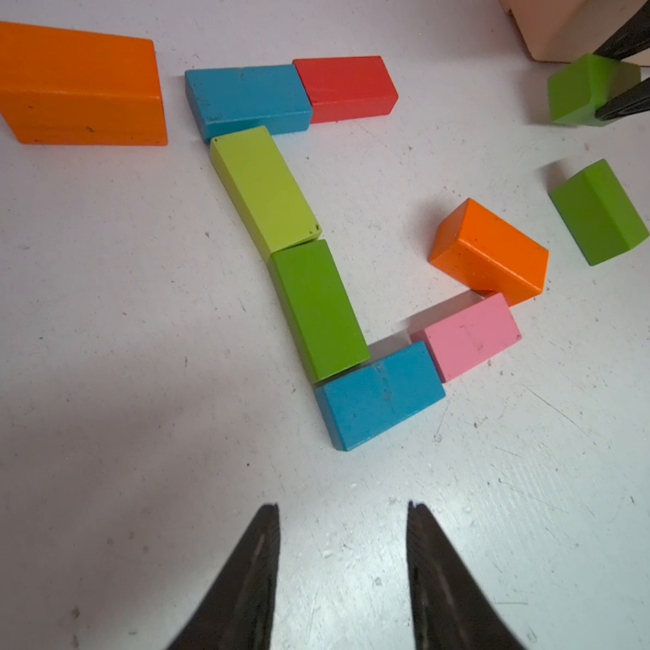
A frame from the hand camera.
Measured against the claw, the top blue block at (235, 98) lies left.
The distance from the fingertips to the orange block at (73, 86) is 7.0in.
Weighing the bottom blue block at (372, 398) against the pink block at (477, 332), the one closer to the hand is the bottom blue block.
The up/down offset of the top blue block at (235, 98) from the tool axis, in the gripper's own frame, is 3.9in up.
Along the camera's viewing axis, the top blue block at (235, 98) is 7.2in out.
